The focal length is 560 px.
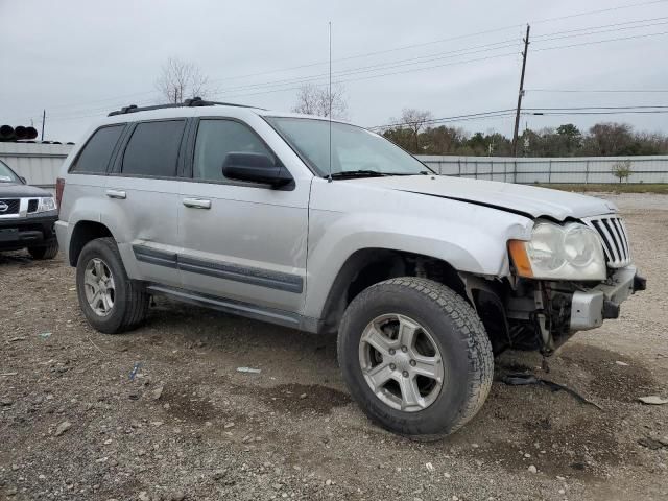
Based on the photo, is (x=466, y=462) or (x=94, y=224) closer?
(x=466, y=462)

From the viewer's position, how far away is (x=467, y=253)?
9.03ft

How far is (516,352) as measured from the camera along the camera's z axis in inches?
171

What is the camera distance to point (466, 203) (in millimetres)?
2939

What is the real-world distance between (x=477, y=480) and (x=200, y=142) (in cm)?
291

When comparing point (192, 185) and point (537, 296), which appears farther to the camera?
point (192, 185)

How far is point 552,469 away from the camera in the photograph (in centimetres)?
279

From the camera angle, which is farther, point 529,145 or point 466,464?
point 529,145

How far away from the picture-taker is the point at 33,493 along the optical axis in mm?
2578

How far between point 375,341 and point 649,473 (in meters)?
1.49

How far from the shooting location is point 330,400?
11.6ft

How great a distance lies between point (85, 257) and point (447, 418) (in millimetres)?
3509

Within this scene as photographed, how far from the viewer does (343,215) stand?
323 centimetres

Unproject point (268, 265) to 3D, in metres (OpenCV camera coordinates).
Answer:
(-0.41, 0.10, 3.58)

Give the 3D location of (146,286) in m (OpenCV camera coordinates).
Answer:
(-1.53, 0.29, 4.59)

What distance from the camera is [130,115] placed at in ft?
15.9

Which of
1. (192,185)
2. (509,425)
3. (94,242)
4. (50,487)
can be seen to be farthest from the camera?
(94,242)

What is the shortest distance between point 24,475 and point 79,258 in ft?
8.39

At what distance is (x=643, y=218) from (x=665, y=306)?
10.3 m

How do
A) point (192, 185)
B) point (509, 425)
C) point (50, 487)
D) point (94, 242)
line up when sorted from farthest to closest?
point (94, 242) > point (192, 185) > point (509, 425) > point (50, 487)

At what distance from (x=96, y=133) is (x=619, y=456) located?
475 cm

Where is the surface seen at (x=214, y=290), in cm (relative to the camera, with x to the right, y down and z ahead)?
(-84, 28, 397)

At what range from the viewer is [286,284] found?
11.5 feet
